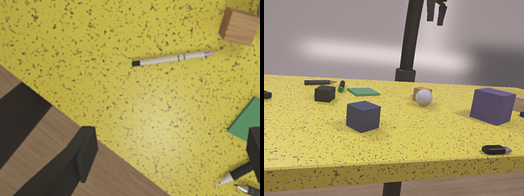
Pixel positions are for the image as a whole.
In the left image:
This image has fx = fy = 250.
distance camera the tile near 258,117
Measure in cm. Round it.
=> ~34cm
Work out which of the block near 239,26 and the marker near 246,167 is closer to the camera.
=> The block
Under 60cm from the camera, point 190,105? (yes/no)
=> Yes
I'm wondering how far the pencil near 173,58 is from the marker near 246,167. Measure in cm. Round it.
=> ~21cm
